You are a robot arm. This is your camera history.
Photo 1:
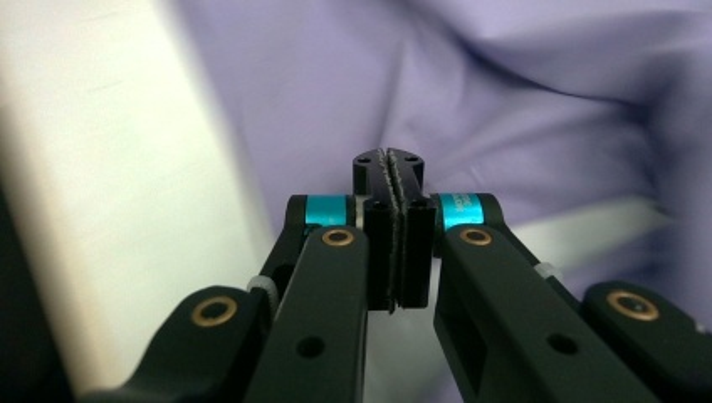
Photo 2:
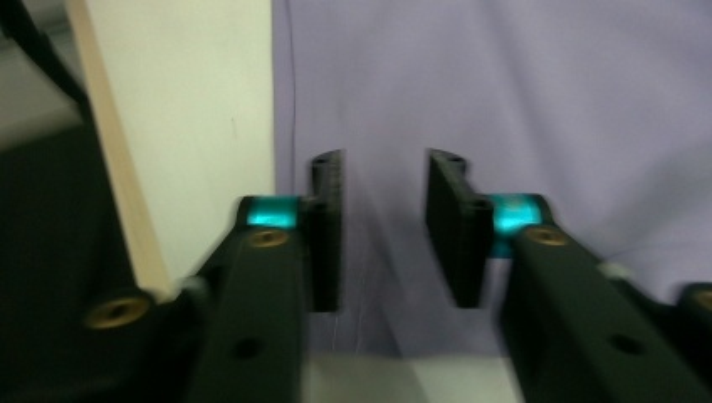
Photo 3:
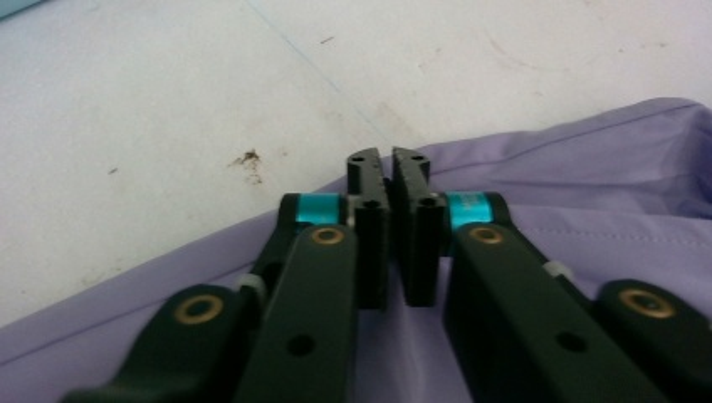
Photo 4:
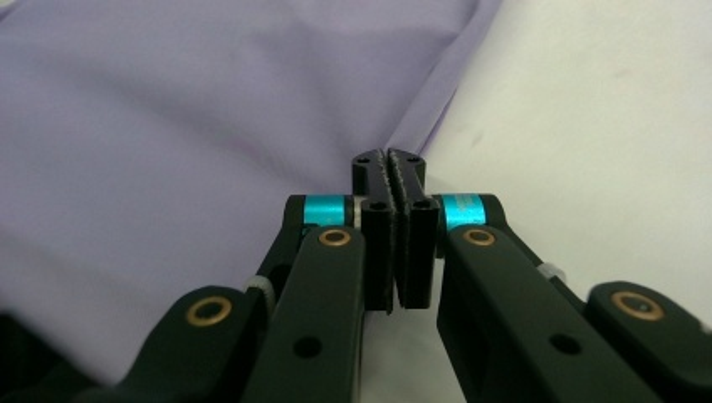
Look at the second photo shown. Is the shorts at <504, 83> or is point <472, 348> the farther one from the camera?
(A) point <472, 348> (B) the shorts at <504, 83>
B
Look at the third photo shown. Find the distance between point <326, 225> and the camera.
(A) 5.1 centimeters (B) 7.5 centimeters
B
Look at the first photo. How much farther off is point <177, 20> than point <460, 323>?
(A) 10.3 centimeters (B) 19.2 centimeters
A
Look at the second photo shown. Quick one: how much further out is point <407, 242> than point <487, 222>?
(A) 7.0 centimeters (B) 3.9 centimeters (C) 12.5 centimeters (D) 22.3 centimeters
A
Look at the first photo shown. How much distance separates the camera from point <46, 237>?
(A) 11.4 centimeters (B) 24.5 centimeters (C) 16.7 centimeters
C
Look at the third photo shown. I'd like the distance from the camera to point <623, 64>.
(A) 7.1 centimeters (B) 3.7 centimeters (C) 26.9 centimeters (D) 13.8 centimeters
D
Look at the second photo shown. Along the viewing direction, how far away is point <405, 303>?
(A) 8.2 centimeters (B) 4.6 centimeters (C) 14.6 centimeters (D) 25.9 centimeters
C
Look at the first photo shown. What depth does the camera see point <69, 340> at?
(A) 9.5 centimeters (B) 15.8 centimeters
B
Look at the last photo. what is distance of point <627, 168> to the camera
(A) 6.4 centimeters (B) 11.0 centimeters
B
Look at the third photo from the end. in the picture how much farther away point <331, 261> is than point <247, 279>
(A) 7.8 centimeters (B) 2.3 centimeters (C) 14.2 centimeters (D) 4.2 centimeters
B
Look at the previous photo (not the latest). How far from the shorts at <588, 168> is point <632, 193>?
1.4 centimeters.
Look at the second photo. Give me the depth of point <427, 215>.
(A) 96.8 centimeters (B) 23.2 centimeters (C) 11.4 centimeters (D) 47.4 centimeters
C
